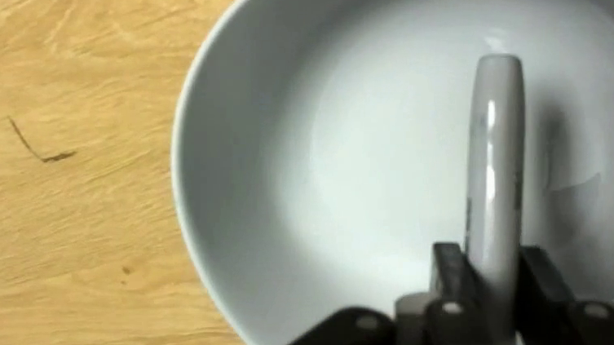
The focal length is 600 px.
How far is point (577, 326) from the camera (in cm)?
12.2
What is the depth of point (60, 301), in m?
0.354
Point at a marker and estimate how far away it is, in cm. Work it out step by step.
Location: (496, 140)
Endpoints: (491, 290), (499, 55)
Size in pixels = sqrt((499 - 491)^2 + (290 - 55)^2) = 235 px
True size: about 6.1 cm
Depth = focal length * true size / size in pixels = 600 * 6.1 / 235 = 15.6 cm
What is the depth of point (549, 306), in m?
0.138
